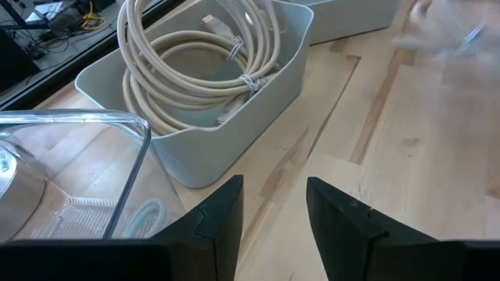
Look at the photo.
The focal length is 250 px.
**Question:** wrist camera vertical offset from the gripper's centerline to the grey bin seen at column 233, row 117
**Answer:** 0.7 cm up

**Question:** The grey bin seen at column 233, row 117, left of the hand or right of it?
**Answer:** Left

**Question:** How far should I advance the hand so its fingertips are level with the grey bin seen at column 233, row 117?
**Answer:** 9.5 cm

